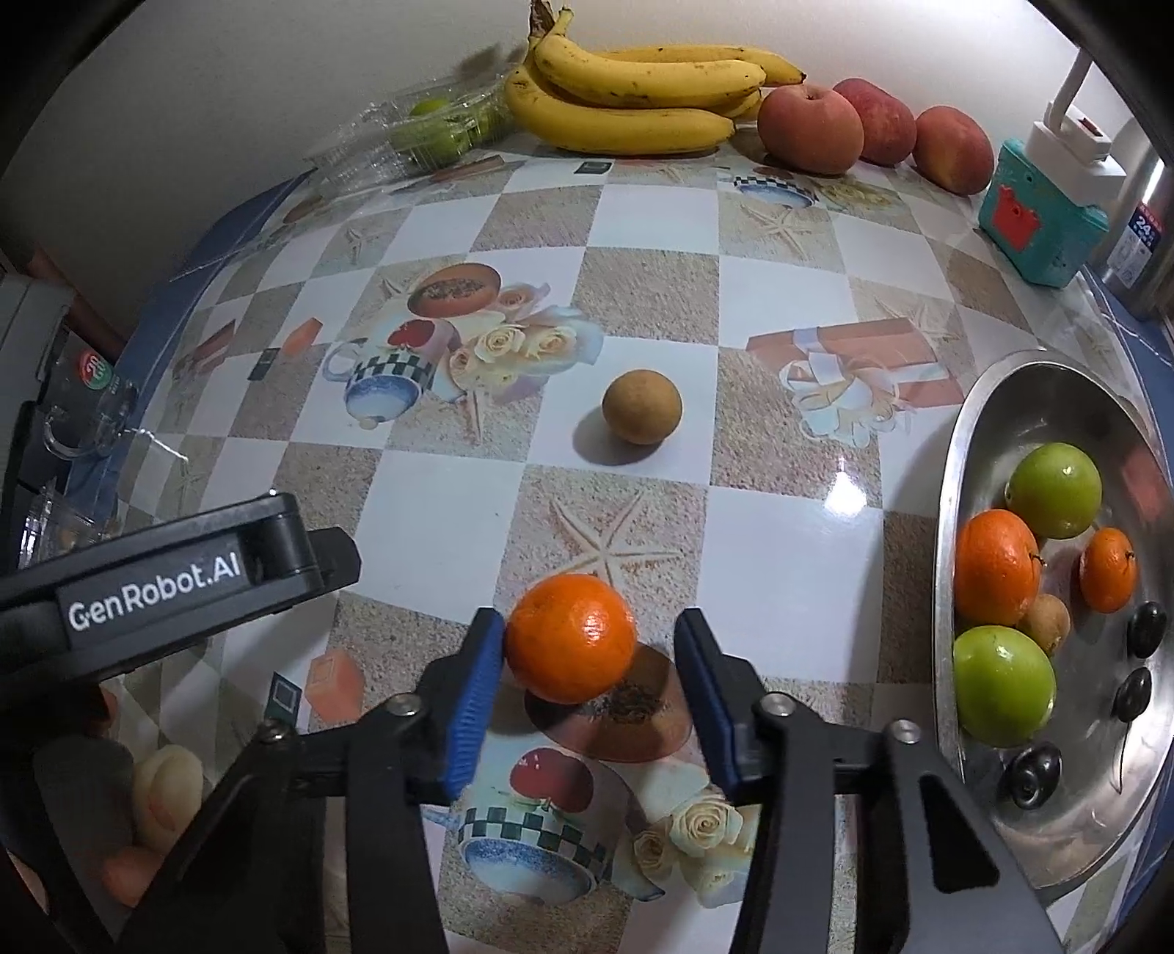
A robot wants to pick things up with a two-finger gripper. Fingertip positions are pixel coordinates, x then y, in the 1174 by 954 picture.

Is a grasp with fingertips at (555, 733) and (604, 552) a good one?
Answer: Yes

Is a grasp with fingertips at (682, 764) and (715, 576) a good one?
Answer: No

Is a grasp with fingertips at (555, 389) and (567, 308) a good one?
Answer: No

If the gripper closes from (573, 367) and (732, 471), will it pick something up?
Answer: Yes

